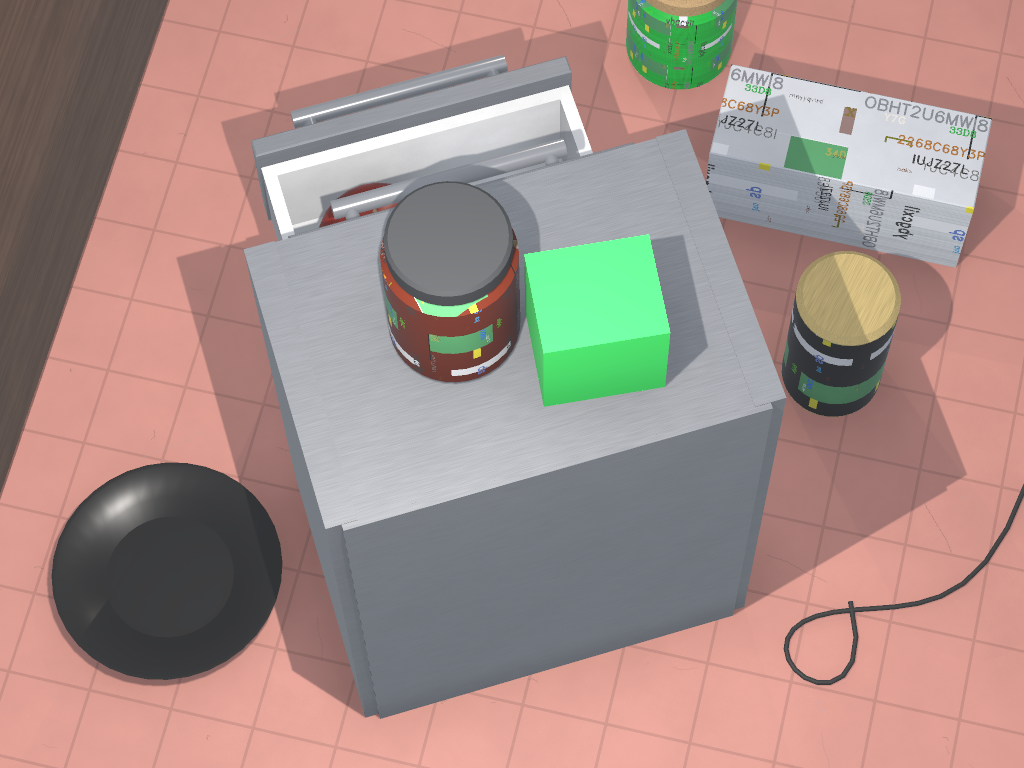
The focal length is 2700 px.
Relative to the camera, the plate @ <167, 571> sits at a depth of 1.8 meters.
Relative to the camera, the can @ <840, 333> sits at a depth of 1.7 meters.
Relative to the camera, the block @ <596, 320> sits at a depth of 1.4 meters.
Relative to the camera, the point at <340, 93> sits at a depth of 1.9 meters.
